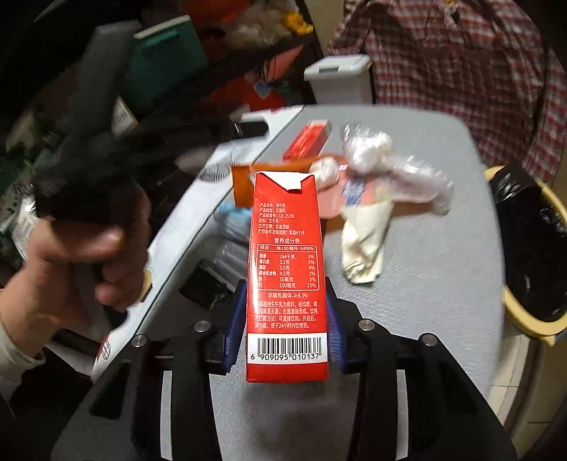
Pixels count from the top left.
How far apart, point to point, are the cream wrapper @ <365, 241> and pixel <393, 94>?
A. 42.5 cm B. 148.2 cm C. 79.4 cm D. 22.8 cm
C. 79.4 cm

checking depth order, the grey table @ <425, 277> or pixel <100, 279> nearer the camera?
A. the grey table @ <425, 277> B. pixel <100, 279>
B. pixel <100, 279>

How far off is pixel <290, 46> from whoever took this picture?
A. 75.5 cm B. 32.9 cm C. 49.9 cm D. 114.3 cm
C. 49.9 cm

